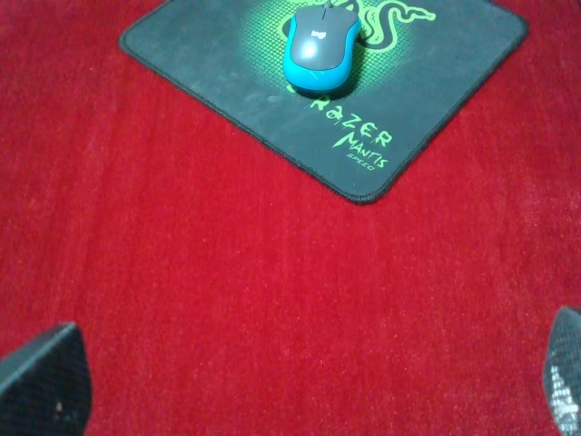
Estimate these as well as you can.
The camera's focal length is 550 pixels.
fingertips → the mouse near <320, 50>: 342 mm
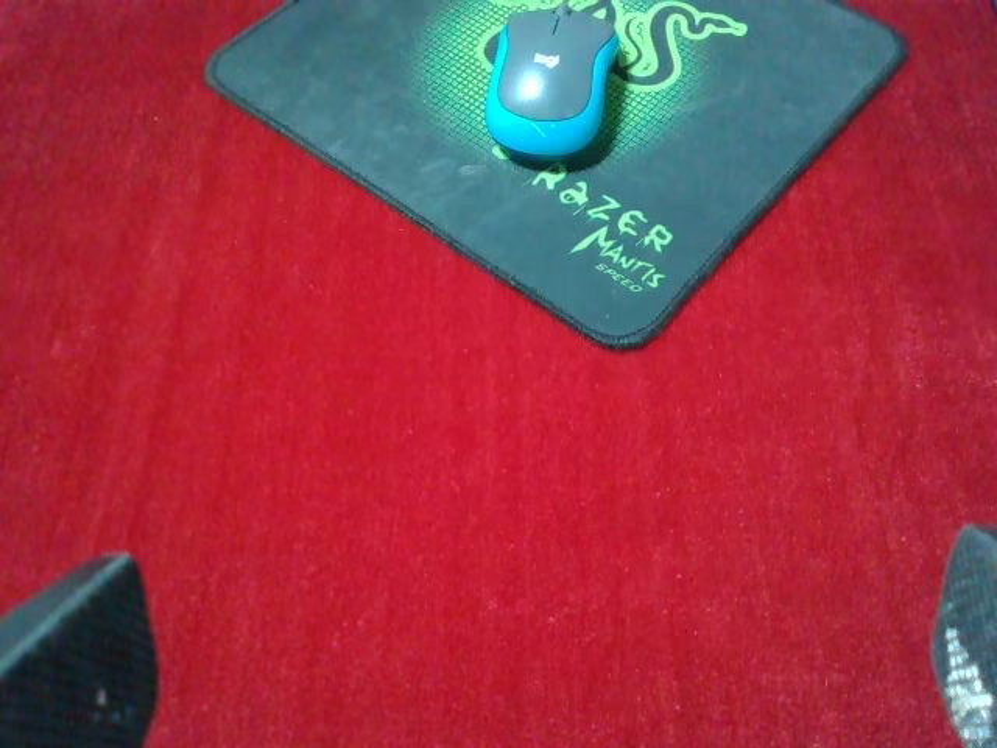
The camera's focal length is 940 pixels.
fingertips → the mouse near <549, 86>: 343 mm
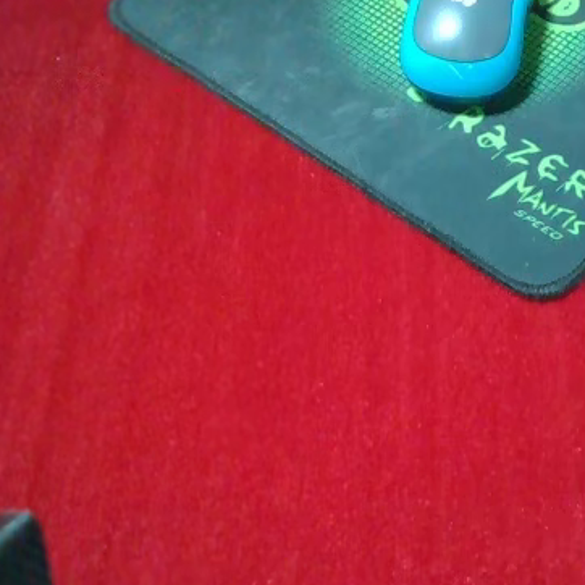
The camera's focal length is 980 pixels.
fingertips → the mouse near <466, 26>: 342 mm
